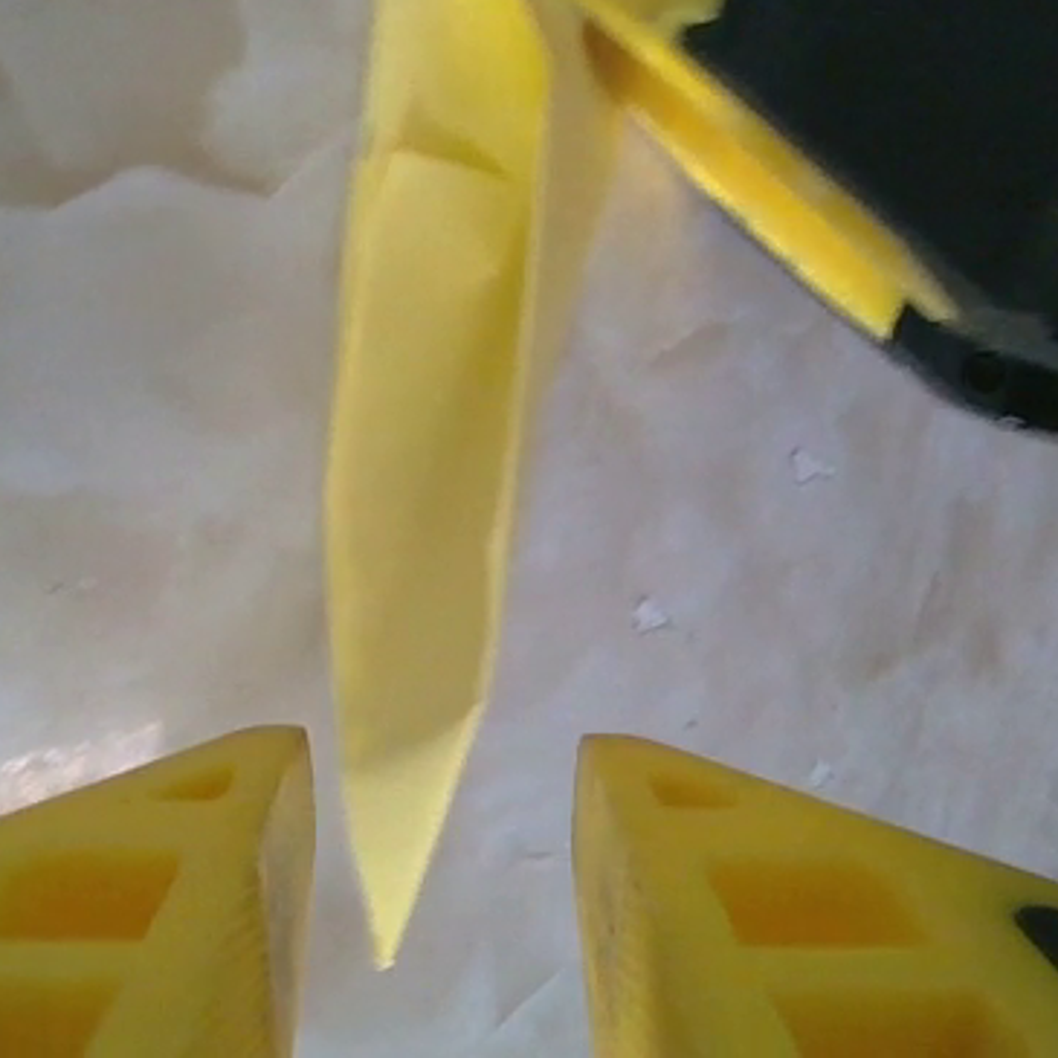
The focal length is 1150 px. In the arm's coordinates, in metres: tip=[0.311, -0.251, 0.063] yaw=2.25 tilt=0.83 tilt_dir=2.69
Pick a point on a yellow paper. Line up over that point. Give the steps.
Yellow paper: pixel (491, 123)
Where the gripper would land: (139, 633)
Error right in the image ≈ 0.053 m
Error up in the image ≈ 0.059 m
Image right, in the arm's axes = (cos(yaw), sin(yaw)) = (cos(2.25), sin(2.25)) = (-0.628, 0.778)
Image up, in the arm's axes = (-sin(yaw), cos(yaw)) = (-0.778, -0.628)
Move = error right · image right + error up · image up = 0.053 · (-0.628, 0.778) + 0.059 · (-0.778, -0.628) = (-0.079, 0.004) m
Goal = tip + move = (0.311, -0.251) + (-0.079, 0.004) = (0.232, -0.247) m
Distance to move = √((-0.079)² + 0.004²) = 0.079 m
Already lined up (within 0.02 m)? 0.079 ≥ 0.02, so no
